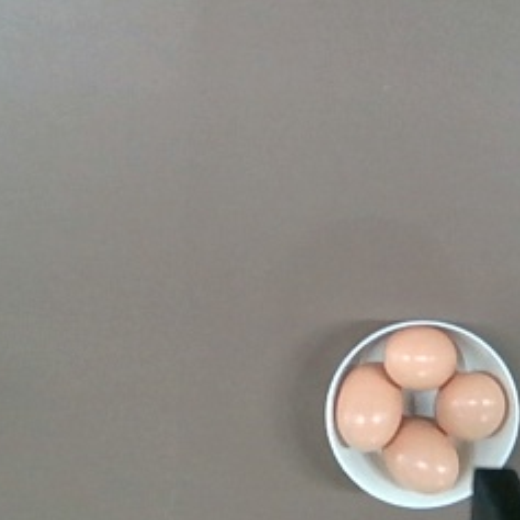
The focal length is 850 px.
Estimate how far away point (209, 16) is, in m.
0.550
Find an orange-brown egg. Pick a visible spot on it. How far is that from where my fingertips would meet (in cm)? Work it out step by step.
Where the fingertips would meet: at (230, 486), depth ~ 16.4 cm
Orange-brown egg: at (420, 459), depth ~ 50.7 cm
Forward = object depth - fingertip depth = 50.7 - 16.4 = 34.3 cm
Right of the fingertips ~ 9.1 cm
Down from the fingertips ~ 10.9 cm
Total distance = sqrt(forward**2 + right**2 + down**2) = sqrt(34.3**2 + 9.1**2 + 10.9**2) = 37.1 cm
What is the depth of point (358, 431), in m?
0.516
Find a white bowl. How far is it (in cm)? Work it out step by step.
Location: (365, 468)
Opposite edges: (353, 481), (488, 346)
Size in pixels = sqrt((488 - 353)**2 + (481 - 346)**2) = 191 px
Real size ~ 11.9 cm
Depth = focal length * real size / size in pixels = 850 * 11.9 / 191 = 53.0 cm
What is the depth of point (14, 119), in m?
0.558
